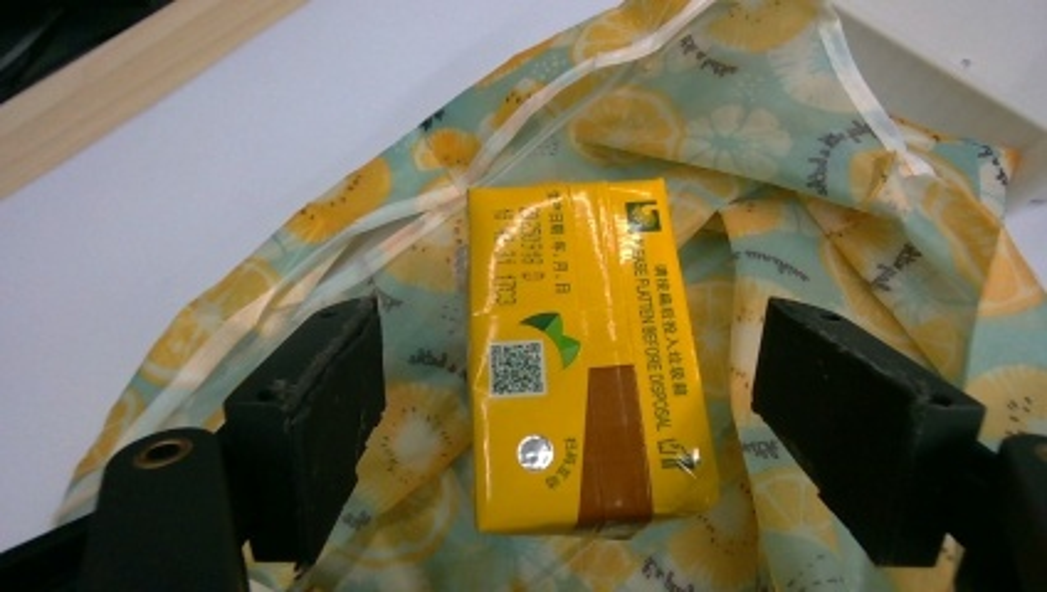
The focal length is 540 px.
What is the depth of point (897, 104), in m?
0.226
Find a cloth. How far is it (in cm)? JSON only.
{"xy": [867, 247], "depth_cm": 17.7}
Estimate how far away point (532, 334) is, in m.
0.096
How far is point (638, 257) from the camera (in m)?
0.102
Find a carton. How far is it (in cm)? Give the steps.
Location: (581, 358)
Edge pixels: (584, 184), (598, 534)
Span in pixels = √((598 − 584)² + (534 − 184)²) = 350 px
Real span ≈ 6.4 cm
Distance from the camera = focal length × real span ÷ span in pixels = 540 × 6.4 ÷ 350 = 9.9 cm
